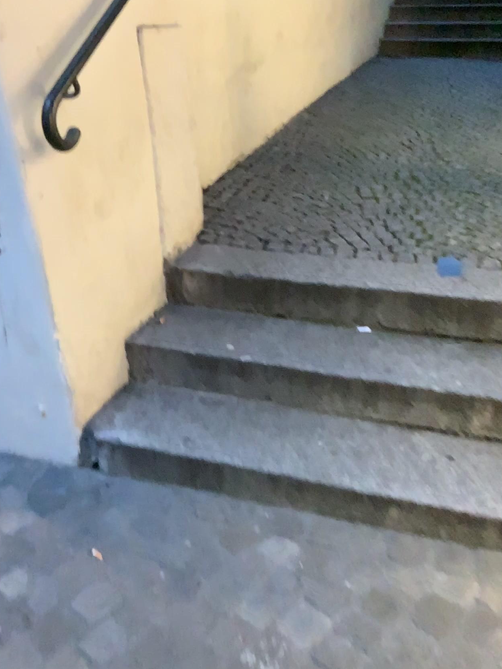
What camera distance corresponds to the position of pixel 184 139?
88.9 inches

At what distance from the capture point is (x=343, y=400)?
188cm

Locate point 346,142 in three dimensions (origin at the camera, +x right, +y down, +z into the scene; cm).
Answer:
(55, -110, 368)

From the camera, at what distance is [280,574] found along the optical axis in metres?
1.53

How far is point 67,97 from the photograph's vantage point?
164cm

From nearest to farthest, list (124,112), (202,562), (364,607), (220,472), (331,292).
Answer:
1. (364,607)
2. (202,562)
3. (220,472)
4. (124,112)
5. (331,292)

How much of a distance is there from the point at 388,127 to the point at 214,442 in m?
2.94

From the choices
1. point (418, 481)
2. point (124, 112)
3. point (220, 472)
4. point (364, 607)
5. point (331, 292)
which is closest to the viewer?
point (364, 607)

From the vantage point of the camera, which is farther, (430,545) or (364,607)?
(430,545)

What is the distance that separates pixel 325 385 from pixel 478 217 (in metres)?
1.16

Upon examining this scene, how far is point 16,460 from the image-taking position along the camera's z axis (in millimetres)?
1947

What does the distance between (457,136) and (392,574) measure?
3054 millimetres

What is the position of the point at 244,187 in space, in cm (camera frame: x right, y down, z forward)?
(-3, -67, 291)

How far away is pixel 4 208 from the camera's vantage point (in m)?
1.61

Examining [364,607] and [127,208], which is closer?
[364,607]

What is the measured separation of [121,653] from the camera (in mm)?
1345

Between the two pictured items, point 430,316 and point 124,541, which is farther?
point 430,316

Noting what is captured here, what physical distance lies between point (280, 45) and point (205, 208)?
1.62 metres

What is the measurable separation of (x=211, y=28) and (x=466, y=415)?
1.92m

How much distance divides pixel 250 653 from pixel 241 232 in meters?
1.55

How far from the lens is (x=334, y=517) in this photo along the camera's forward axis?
1678mm

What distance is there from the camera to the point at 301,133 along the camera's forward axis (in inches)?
152

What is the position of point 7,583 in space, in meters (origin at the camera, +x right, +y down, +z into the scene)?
(-0.58, 0.59, 1.52)
